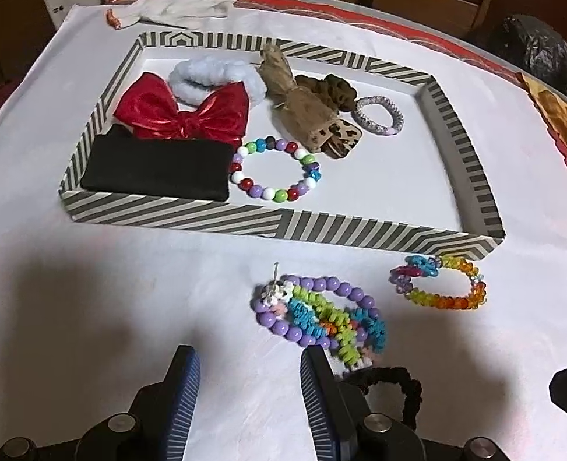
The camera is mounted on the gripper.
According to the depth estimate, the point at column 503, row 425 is 7.9in from the camera.
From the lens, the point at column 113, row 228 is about 9.0in away.
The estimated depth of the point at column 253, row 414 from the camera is 7.2in.
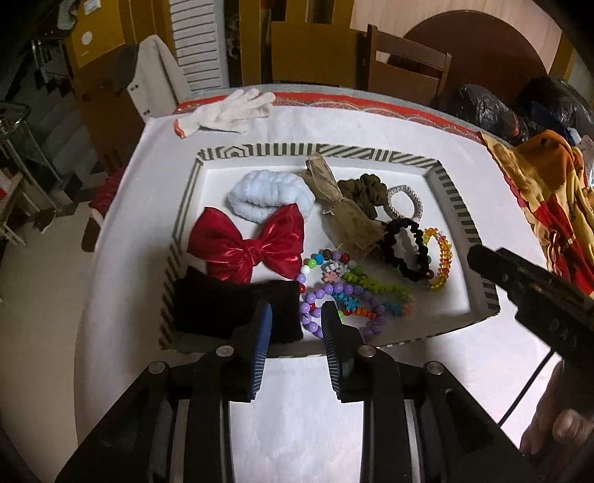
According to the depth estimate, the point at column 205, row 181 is 10.2in from the camera.
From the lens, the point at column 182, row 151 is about 11.5in away.
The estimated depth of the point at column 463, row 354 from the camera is 7.1in.
